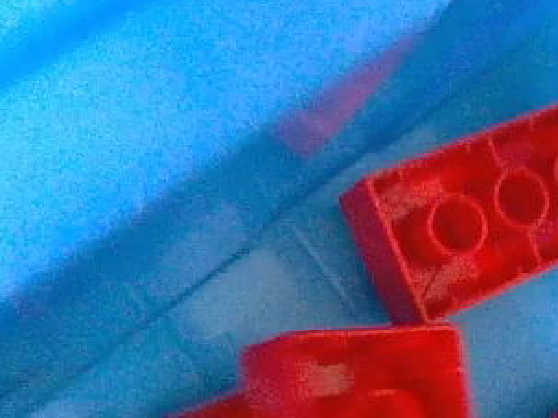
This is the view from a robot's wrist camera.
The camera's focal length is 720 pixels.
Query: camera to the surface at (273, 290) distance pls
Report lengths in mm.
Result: It's roughly 155 millimetres from the lens.
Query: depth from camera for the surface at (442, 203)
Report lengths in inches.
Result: The depth is 5.8 inches.
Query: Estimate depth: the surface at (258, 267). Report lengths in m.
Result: Approximately 0.155 metres.
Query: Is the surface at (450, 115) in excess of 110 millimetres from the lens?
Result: Yes
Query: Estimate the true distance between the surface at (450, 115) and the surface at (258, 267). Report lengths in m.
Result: Estimated: 0.059 metres.
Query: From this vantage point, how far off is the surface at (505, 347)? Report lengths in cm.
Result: The surface at (505, 347) sits about 16.2 centimetres away.
